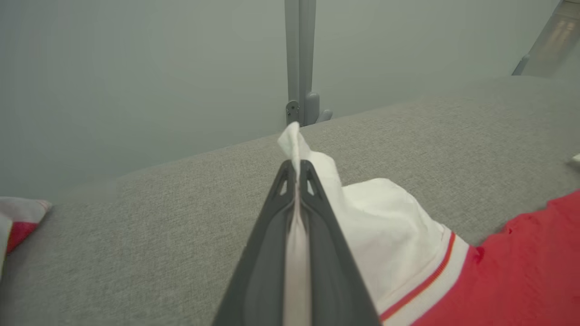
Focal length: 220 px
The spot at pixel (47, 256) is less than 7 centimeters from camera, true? no
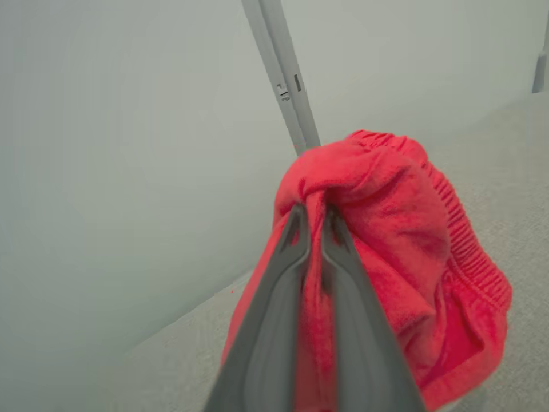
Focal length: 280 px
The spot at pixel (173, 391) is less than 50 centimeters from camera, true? yes
